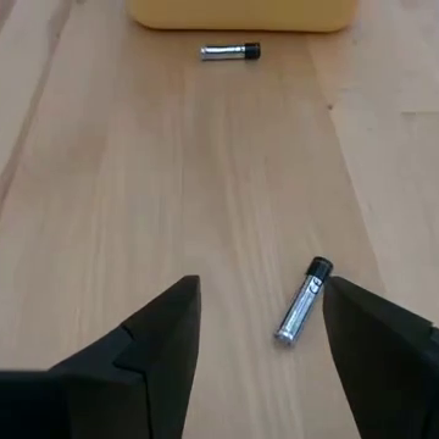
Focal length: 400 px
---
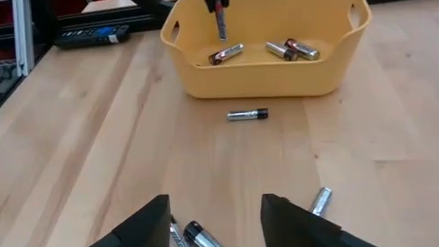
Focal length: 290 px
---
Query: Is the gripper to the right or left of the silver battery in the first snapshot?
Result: Left
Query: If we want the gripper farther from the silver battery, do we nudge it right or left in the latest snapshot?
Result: Left
